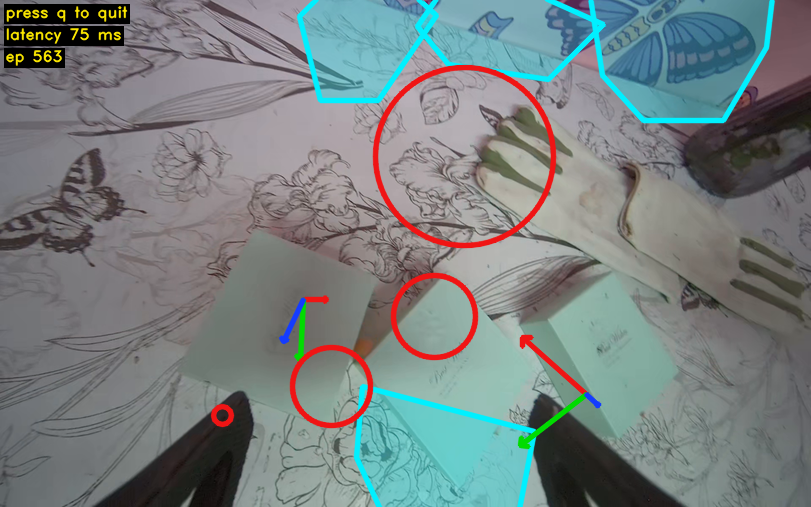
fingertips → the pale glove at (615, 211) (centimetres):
35.6
